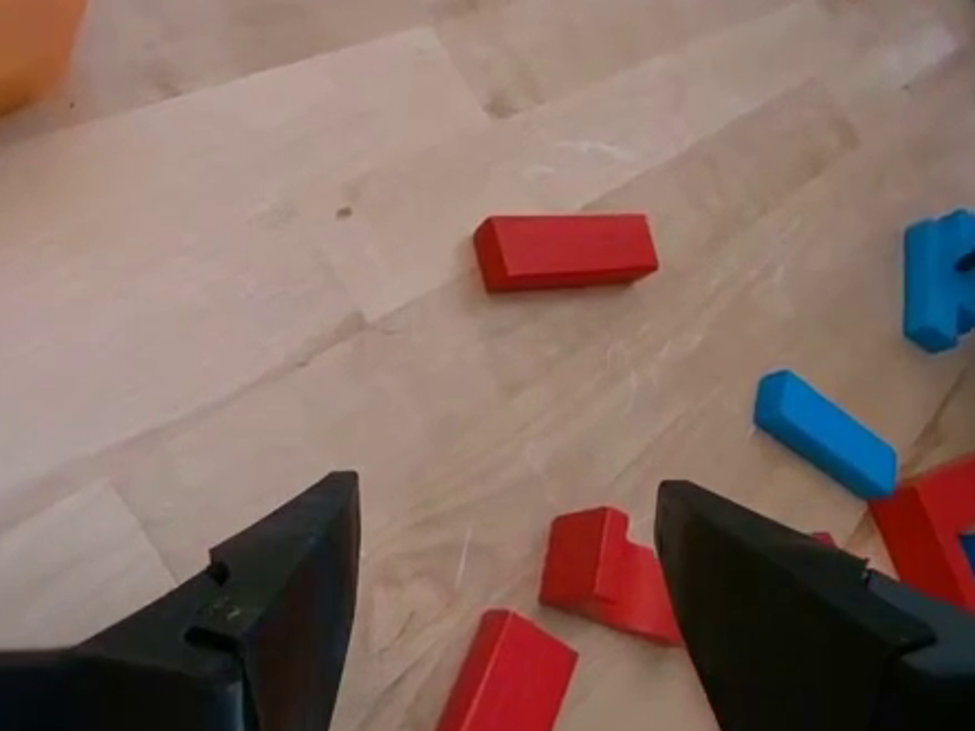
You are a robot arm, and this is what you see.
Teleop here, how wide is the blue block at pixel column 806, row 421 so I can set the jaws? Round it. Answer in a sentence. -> The span of the blue block at pixel column 806, row 421 from edge to edge is 3 cm.
